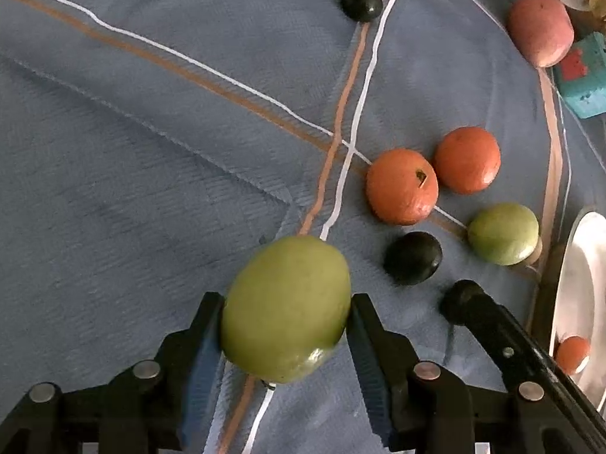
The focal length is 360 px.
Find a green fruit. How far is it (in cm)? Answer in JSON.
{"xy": [287, 306], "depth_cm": 9.7}
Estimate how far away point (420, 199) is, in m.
0.15
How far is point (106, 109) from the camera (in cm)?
13.1
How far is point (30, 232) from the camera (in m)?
0.11
